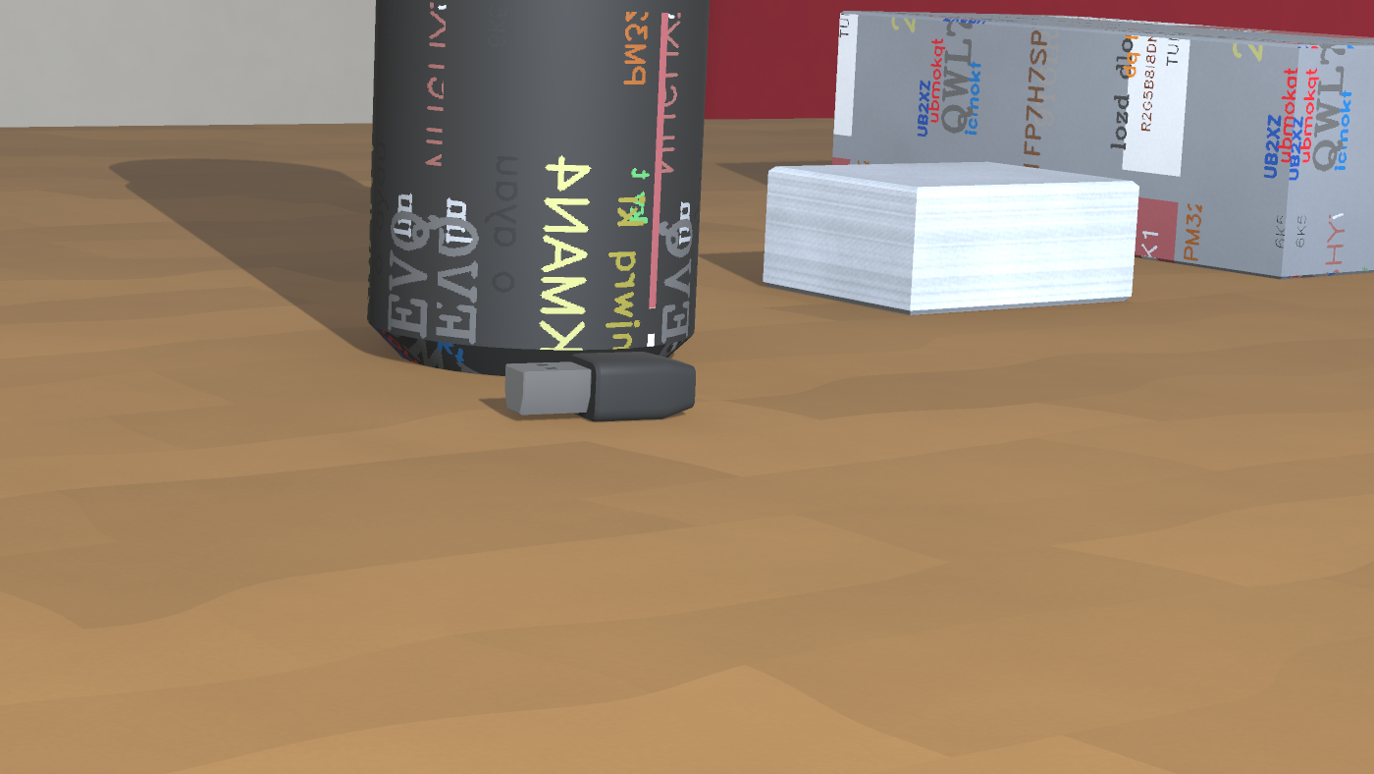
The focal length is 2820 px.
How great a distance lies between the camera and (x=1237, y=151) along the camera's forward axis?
71.2 centimetres

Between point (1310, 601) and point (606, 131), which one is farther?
point (606, 131)

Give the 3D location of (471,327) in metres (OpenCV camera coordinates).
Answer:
(-0.038, -0.010, 0.496)

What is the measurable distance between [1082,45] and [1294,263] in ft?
0.285

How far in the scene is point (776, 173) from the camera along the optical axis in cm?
63.8

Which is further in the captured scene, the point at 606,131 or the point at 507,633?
the point at 606,131

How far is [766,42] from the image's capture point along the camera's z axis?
423.7 cm

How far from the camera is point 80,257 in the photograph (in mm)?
641

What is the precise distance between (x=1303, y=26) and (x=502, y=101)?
3169 mm

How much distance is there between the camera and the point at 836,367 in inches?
20.84

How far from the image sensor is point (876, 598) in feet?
1.137

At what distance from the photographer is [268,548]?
359 mm

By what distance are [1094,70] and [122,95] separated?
10.015 feet

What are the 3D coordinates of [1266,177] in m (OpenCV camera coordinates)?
(0.145, -0.052, 0.706)

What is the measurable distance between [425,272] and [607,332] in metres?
0.034

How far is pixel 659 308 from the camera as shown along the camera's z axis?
50.5cm

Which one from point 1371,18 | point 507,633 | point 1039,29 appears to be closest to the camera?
point 507,633
